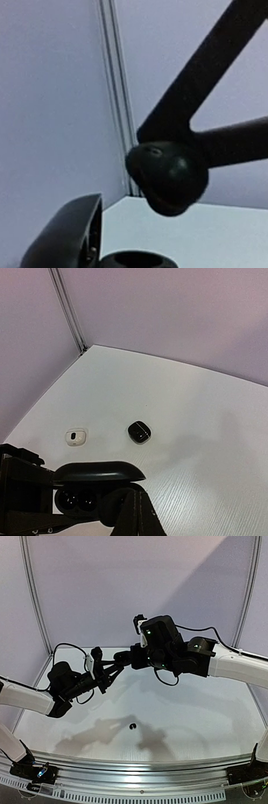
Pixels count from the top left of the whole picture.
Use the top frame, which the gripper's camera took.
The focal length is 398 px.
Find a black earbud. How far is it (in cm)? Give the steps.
Pixel: (168, 181)
Edges: (150, 142), (190, 205)
Span in pixels = √((190 - 150)² + (205 - 142)²) = 75 px
True span ≈ 2.0 cm
Distance from the camera = focal length · true span / span in pixels = 398 · 2.0 / 75 = 10.6 cm
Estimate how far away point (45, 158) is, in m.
0.723
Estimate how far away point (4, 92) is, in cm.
63.3
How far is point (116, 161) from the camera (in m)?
0.919
